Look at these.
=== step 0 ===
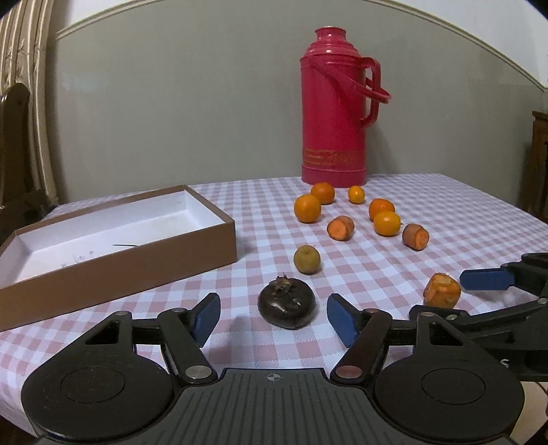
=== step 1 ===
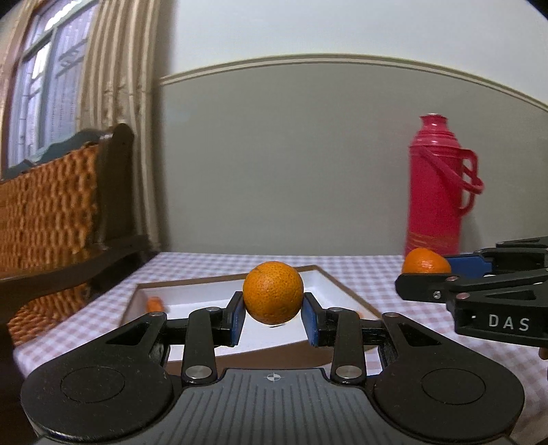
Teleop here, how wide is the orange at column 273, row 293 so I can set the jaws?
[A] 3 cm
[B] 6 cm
[A] 3 cm
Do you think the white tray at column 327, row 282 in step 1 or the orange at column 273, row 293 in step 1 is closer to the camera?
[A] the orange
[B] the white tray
[A] the orange
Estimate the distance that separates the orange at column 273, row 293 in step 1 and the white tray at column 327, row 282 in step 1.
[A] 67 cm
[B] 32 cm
[B] 32 cm
